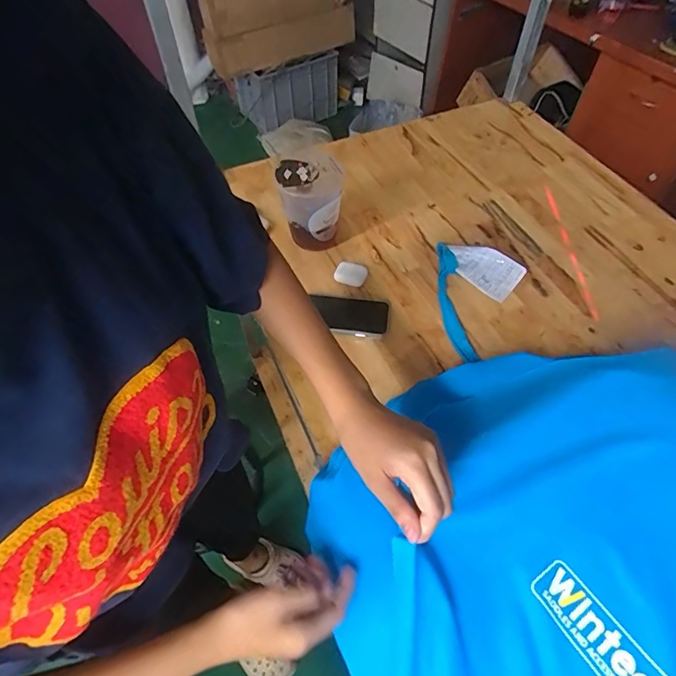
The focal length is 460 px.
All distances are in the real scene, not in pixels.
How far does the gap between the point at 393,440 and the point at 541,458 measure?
23.2cm

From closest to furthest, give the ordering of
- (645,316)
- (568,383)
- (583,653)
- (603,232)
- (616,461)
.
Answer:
(583,653) → (616,461) → (568,383) → (645,316) → (603,232)

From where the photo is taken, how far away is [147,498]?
30.7 cm

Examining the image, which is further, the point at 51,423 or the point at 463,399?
the point at 463,399

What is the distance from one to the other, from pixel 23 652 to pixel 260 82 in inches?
97.57

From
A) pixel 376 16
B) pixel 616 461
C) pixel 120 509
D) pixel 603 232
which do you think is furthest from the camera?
pixel 376 16

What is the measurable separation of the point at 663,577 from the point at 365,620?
1.002ft

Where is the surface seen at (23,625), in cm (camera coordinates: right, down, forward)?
(-19.8, 18.1, 29.0)

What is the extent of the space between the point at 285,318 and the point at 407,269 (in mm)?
418

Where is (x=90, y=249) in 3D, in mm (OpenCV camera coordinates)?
(-129, -46, 240)

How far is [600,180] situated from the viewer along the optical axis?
92.6 cm

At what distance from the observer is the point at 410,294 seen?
77.4 cm

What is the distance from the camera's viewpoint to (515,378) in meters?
0.591

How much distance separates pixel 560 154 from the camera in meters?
0.991

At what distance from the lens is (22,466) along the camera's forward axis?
225 millimetres

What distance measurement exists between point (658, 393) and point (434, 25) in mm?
2094

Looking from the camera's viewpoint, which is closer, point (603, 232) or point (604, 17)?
point (603, 232)

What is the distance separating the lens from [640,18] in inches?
60.84

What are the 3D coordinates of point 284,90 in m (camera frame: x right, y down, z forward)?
(-0.274, -1.260, 2.344)

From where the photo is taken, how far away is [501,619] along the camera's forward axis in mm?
436

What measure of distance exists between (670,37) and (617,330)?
139.7 cm

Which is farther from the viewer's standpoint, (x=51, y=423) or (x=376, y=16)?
(x=376, y=16)

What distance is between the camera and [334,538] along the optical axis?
19.87 inches
